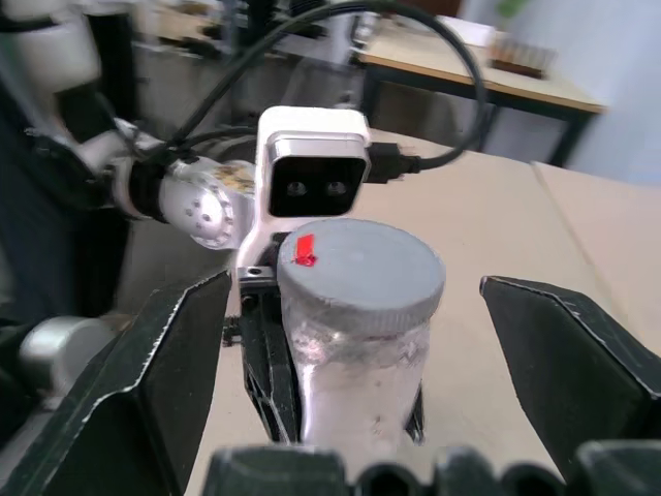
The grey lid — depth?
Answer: ~106 millimeters.
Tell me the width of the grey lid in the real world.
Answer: ~44 millimeters.
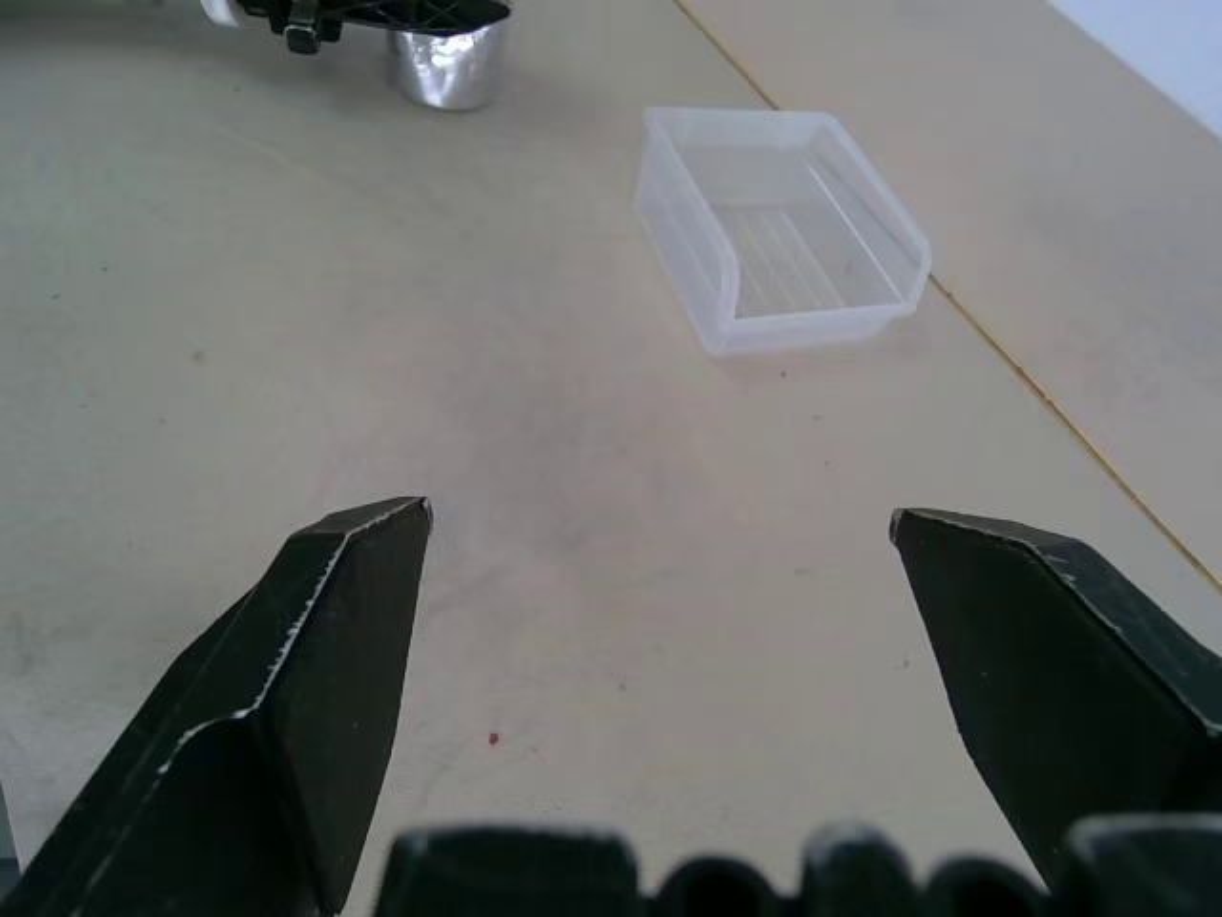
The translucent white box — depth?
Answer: ~346 millimeters.
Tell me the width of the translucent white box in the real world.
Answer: ~111 millimeters.
